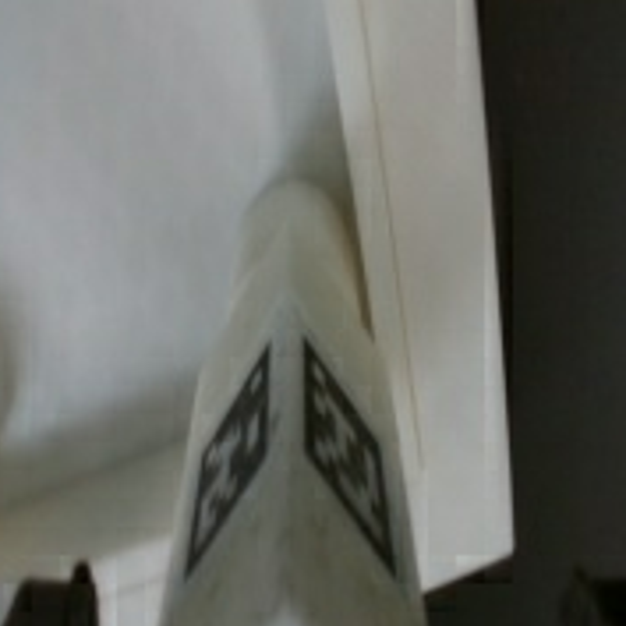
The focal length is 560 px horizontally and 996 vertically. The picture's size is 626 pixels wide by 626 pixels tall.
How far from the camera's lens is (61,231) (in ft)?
0.485

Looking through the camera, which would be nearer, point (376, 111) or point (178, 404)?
point (376, 111)

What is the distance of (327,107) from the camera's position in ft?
0.465

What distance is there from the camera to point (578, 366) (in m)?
0.164

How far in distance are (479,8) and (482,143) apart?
0.031m

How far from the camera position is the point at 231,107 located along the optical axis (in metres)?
0.141

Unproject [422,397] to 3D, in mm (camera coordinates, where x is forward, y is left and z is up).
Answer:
(134, -26, -11)

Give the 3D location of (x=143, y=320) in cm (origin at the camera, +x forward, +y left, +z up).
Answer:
(15.5, 4.8, -0.1)

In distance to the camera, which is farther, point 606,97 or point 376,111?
point 606,97

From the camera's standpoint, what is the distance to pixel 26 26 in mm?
135

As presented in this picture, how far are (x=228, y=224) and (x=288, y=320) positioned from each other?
0.054 meters

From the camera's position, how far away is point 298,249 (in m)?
0.117

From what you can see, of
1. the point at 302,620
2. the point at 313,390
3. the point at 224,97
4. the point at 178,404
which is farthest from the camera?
the point at 178,404

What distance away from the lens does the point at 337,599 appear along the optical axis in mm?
71

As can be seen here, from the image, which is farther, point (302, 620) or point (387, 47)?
point (387, 47)

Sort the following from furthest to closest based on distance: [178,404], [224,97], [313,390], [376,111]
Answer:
[178,404] > [224,97] > [376,111] > [313,390]

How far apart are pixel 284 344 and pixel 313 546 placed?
2.8cm

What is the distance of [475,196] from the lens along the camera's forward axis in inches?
4.73

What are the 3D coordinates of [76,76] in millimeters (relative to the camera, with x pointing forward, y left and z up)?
(138, 59, 33)

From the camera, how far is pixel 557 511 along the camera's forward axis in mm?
178

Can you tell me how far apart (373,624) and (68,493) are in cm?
12.3

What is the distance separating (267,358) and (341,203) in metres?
0.057

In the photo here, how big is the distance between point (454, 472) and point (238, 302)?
0.059 meters
